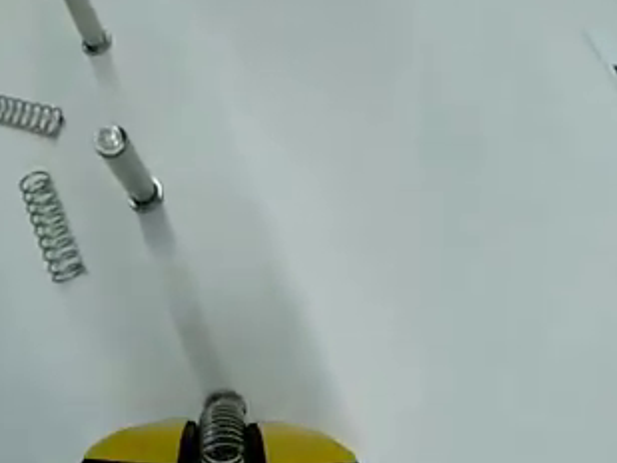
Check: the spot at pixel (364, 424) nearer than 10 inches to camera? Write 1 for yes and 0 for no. 1
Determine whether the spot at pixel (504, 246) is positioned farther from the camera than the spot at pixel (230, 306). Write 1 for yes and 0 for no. 1
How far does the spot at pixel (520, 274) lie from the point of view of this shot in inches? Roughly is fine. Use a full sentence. The camera sees the spot at pixel (520, 274) at a depth of 8 inches.
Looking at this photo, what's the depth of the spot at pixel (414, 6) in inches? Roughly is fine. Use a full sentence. The camera's distance to the spot at pixel (414, 6) comes out to 9 inches.
